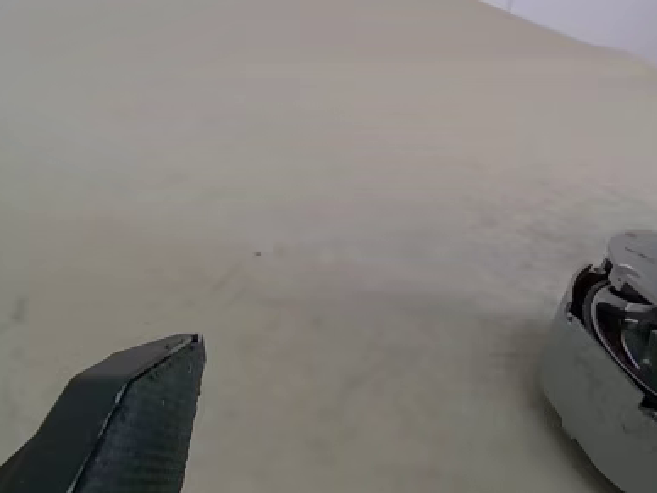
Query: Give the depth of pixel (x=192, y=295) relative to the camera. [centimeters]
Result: I'd estimate 20.3 centimeters.
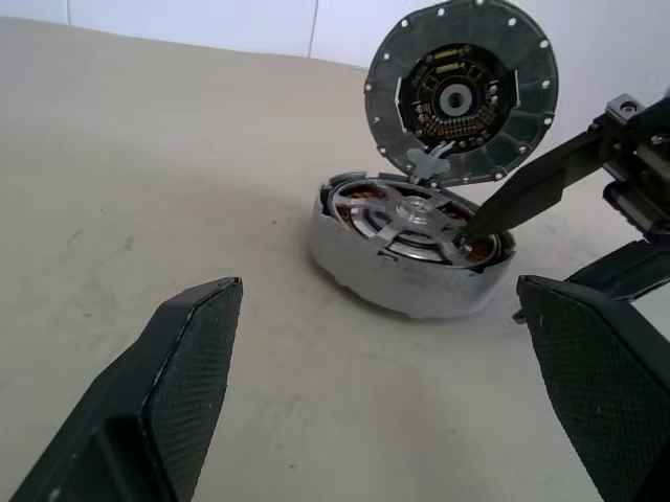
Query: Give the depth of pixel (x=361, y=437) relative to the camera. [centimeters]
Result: I'd estimate 13.5 centimeters.
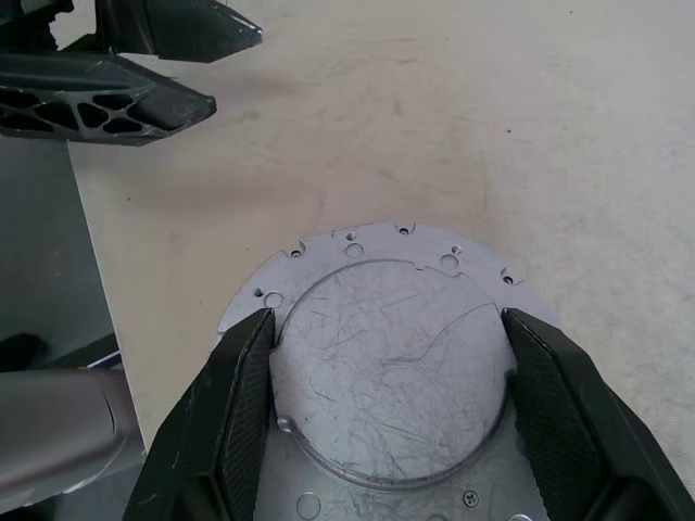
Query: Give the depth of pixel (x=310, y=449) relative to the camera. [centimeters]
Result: I'd estimate 8.4 centimeters.
